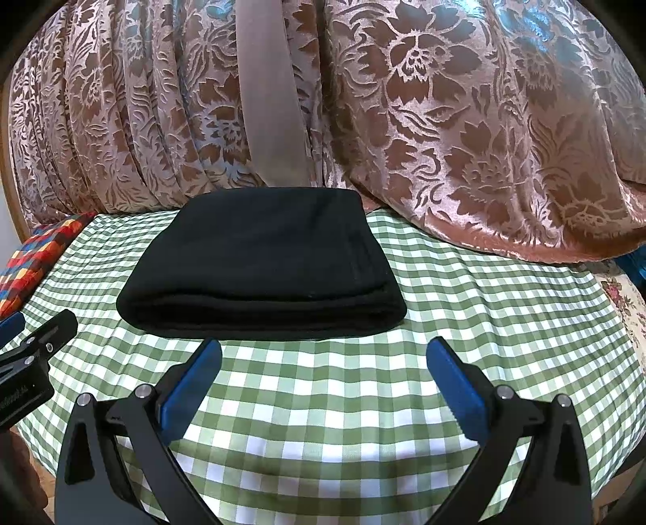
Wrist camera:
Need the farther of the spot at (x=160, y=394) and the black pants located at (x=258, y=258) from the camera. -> The black pants located at (x=258, y=258)
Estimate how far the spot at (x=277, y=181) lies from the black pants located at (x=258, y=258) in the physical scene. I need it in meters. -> 0.245 meters
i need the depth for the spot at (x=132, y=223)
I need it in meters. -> 0.468 meters
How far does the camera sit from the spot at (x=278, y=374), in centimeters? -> 20.1 centimeters
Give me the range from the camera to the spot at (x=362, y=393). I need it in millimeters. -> 186 millimeters
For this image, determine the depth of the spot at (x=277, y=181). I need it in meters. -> 0.426 meters
